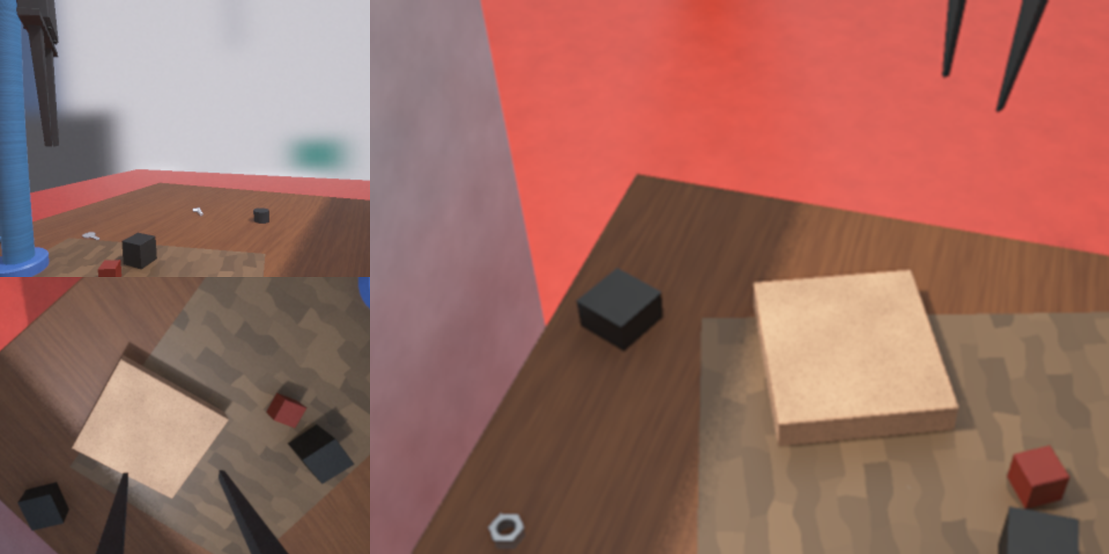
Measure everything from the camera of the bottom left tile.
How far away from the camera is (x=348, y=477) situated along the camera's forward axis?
1.399ft

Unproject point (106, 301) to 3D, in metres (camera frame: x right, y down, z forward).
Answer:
(-0.087, -0.125, 0.312)

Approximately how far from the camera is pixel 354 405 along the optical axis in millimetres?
388

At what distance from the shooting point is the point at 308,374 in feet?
1.21

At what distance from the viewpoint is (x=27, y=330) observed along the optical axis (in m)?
0.31

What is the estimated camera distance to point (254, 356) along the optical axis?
35.3cm

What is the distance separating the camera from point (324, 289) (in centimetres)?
33.3

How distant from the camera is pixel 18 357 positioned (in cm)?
32.3

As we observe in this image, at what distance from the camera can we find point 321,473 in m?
0.37

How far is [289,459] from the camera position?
1.337ft
